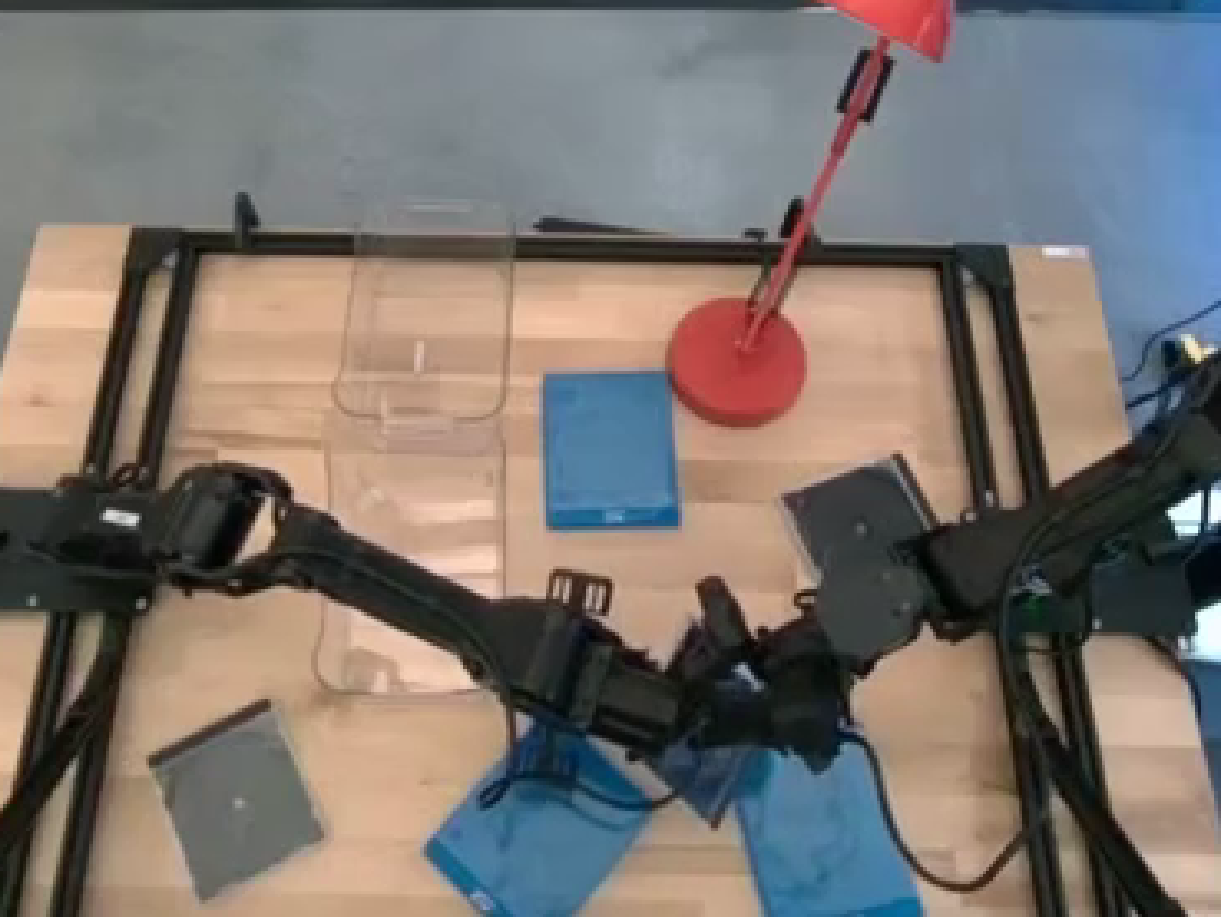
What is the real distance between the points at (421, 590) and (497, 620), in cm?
5.7
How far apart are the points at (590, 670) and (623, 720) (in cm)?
4.4
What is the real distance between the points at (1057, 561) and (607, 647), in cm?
41.8
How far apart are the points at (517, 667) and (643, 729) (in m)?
0.12
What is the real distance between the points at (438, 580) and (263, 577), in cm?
11.7
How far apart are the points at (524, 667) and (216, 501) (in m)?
0.24
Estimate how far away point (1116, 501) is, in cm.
71.5
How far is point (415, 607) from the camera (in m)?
0.71
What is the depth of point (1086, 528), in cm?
72.8
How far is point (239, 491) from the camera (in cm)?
73.8
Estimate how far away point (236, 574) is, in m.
0.70
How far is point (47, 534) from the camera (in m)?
0.90
